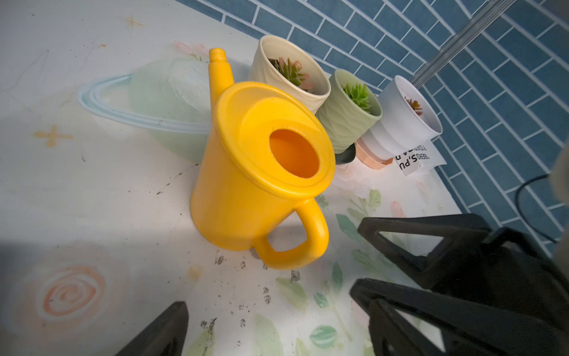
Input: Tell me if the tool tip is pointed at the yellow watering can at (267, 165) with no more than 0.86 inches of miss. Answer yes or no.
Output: No.
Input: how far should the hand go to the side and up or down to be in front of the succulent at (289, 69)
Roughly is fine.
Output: Needs 1 inch right and 4 inches up to point at the succulent at (289, 69).
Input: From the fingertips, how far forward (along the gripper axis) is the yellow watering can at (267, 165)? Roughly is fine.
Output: Looks like 2 inches.
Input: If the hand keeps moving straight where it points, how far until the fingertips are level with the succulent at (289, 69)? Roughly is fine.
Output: 9 inches.
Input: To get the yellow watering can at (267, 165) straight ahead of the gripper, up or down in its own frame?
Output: For pointing at the yellow watering can at (267, 165), the required vertical shift in the end effector's frame is up.
